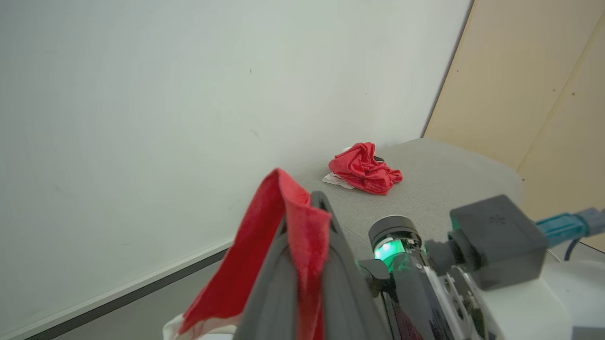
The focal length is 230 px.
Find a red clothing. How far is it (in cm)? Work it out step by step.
Position in the image: (366, 174)
Edges: (346, 151), (386, 193)
Apparent size = √((386 - 346)² + (193 - 151)²) = 58 px
True size ≈ 14.9 cm
Depth = focal length × true size / apparent size = 230 × 14.9 / 58 = 59.1 cm
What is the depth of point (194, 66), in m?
0.494
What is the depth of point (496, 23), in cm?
117.0
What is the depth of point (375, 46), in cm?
88.6
